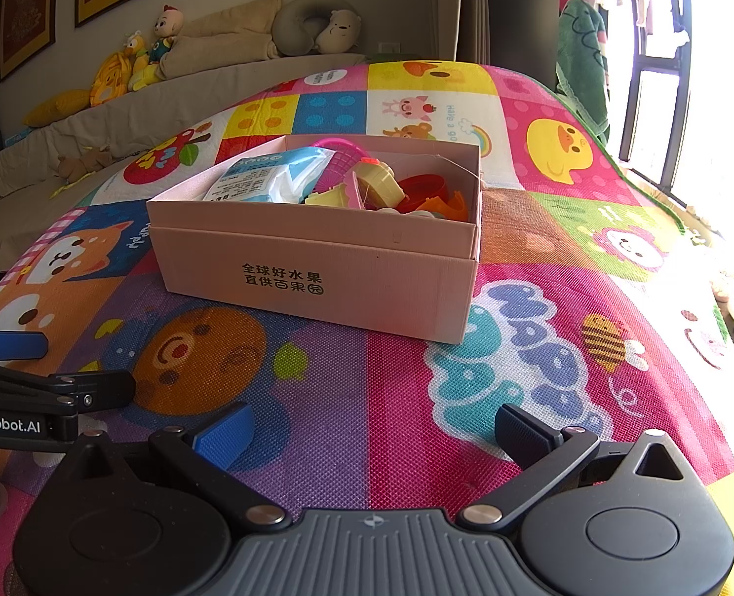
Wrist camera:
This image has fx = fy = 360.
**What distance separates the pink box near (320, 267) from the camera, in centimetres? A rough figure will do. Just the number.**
19

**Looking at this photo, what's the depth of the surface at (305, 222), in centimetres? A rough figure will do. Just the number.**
18

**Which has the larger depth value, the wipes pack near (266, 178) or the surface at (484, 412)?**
wipes pack near (266, 178)

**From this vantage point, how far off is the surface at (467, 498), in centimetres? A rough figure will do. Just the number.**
12

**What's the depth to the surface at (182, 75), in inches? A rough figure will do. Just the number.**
42

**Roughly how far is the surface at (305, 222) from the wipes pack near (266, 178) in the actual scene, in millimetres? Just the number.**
76

